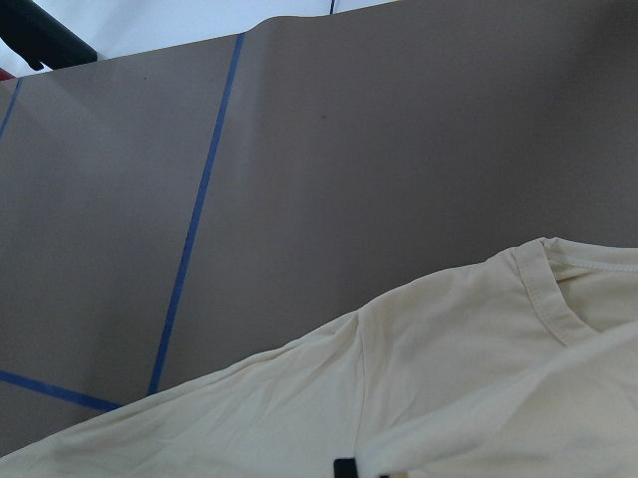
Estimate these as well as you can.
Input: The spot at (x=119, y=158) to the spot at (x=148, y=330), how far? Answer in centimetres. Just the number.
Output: 21.2
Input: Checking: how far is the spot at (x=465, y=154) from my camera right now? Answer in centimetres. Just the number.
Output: 35.1
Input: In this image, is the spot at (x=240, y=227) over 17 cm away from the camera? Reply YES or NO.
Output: YES
